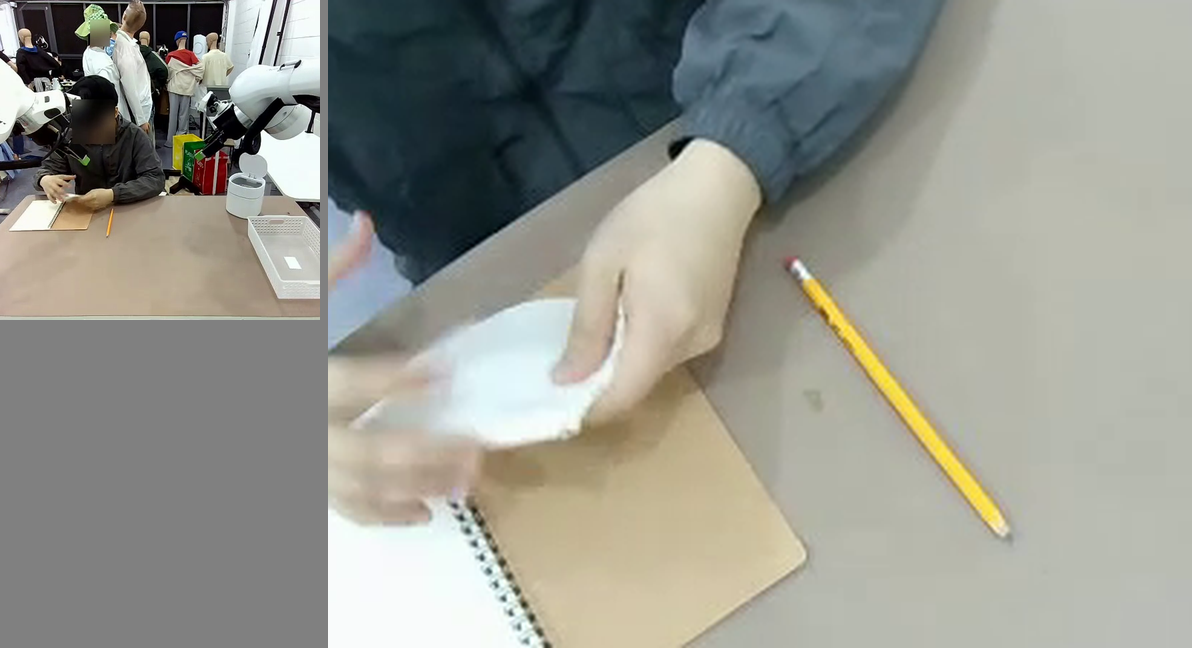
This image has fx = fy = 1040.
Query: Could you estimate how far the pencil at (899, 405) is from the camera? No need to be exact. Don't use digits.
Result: four hundred ninety-seven millimetres
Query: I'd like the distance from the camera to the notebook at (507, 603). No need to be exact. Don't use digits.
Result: five hundred eight millimetres
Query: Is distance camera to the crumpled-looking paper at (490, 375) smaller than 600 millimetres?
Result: yep
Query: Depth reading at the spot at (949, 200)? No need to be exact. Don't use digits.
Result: five hundred thirty-seven millimetres
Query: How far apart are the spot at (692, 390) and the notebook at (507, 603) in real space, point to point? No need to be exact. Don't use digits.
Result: one hundred forty-five millimetres
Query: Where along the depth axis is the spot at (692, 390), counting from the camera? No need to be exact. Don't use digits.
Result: five hundred twenty-nine millimetres
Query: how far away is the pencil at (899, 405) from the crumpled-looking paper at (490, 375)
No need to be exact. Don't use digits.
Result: one hundred ninety-six millimetres
